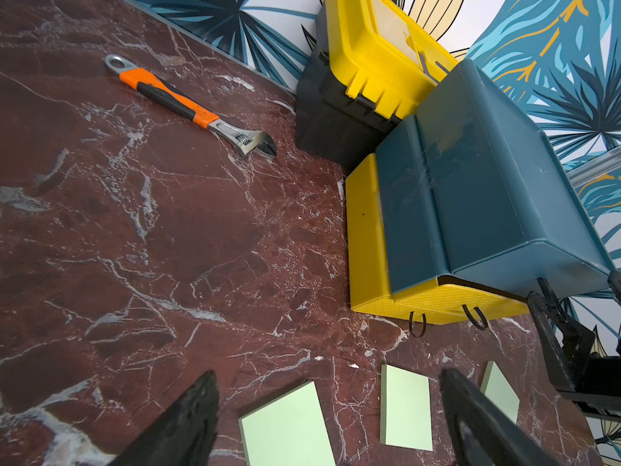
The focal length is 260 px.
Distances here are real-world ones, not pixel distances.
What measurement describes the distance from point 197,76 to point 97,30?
0.11m

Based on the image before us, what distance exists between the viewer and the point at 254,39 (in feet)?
1.40

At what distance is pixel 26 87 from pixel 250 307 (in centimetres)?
28.7

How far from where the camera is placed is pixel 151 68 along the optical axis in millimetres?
342

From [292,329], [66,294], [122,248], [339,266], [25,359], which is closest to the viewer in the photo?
[25,359]

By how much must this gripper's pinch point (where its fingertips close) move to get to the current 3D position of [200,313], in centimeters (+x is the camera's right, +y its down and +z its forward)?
(-11.1, 2.3, 16.4)

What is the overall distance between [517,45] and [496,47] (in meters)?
0.04

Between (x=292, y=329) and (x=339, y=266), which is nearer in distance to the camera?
(x=292, y=329)

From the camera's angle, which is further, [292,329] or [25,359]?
[292,329]

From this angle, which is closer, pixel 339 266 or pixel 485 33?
pixel 339 266

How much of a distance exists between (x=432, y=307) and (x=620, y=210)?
27.67 inches

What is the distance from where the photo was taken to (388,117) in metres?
0.33

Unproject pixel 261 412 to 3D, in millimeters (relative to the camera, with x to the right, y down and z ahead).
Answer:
(-44, 153, 242)

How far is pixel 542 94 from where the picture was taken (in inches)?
19.70

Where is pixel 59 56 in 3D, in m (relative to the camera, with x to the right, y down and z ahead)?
(-0.261, -0.172, 0.292)

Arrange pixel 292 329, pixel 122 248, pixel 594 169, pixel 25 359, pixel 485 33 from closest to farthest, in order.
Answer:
pixel 25 359, pixel 122 248, pixel 292 329, pixel 485 33, pixel 594 169

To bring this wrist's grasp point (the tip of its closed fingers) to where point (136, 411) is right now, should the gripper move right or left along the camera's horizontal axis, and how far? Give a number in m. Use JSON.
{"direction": "left", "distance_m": 0.141}

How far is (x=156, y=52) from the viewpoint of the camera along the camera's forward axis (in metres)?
0.36

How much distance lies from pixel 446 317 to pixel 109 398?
0.36 m

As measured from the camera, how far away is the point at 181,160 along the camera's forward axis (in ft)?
1.02

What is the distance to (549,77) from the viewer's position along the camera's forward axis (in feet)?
1.55

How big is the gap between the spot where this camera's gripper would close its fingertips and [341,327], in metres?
0.24

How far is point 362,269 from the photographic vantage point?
0.33 meters

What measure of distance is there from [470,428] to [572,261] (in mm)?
211

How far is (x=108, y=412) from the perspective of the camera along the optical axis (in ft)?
0.67

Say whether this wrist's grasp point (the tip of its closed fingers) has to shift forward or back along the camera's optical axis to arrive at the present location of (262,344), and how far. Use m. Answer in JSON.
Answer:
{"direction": "forward", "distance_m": 0.180}

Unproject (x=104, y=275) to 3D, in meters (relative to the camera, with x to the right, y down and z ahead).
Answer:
(-0.174, 0.034, 0.237)
